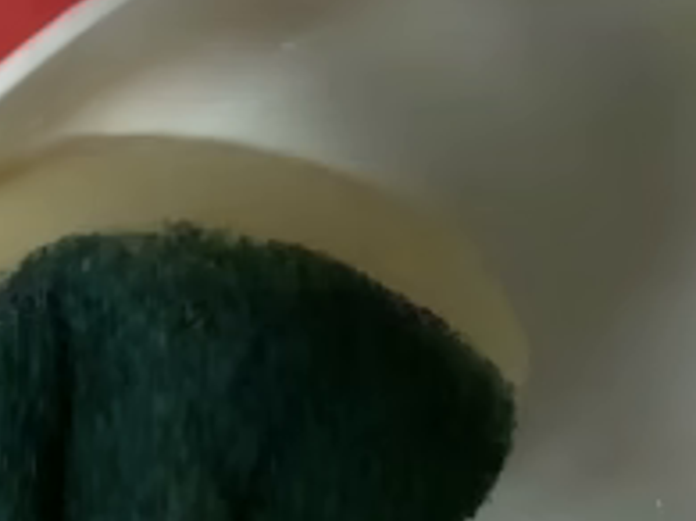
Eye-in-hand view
Seen from the camera, which is farther off, the spot at x=283, y=369 or the spot at x=594, y=112?
(a) the spot at x=594, y=112
(b) the spot at x=283, y=369
Answer:
a
If I'm looking through this camera, how far away is the spot at x=483, y=301?
(a) 6.5 centimetres
(b) 11.0 centimetres
(c) 2.3 centimetres
(d) 3.8 centimetres
Answer:
b
the depth at the spot at x=165, y=265?
(a) 7.7 centimetres
(b) 3.9 centimetres
Answer:
a
Let me know the depth of the spot at x=51, y=215.
(a) 4.3 centimetres
(b) 16.9 centimetres
(c) 8.6 centimetres
(d) 2.2 centimetres
Answer:
c
distance the spot at x=483, y=301 and the spot at x=594, y=112
Answer:
2.0 centimetres
Estimate how far from the lens the spot at x=16, y=130 is.
(a) 31.8 centimetres
(b) 9.2 centimetres
(c) 17.1 centimetres
(d) 5.0 centimetres
Answer:
b
